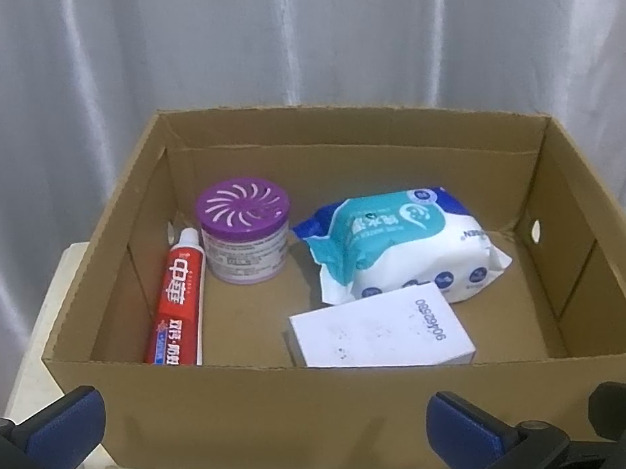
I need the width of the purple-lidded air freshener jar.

57mm

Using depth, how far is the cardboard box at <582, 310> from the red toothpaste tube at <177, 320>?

251mm

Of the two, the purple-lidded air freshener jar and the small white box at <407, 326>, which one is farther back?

The purple-lidded air freshener jar

